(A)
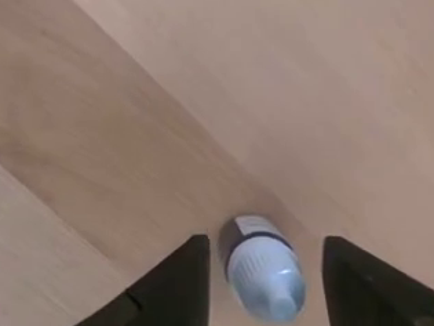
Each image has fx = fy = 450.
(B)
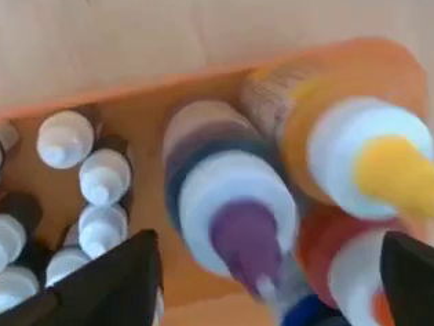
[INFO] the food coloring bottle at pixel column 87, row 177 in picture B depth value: 15.0 cm
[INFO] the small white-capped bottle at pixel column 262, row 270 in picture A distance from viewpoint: 11.4 cm
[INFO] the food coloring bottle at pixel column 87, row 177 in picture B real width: 1.8 cm
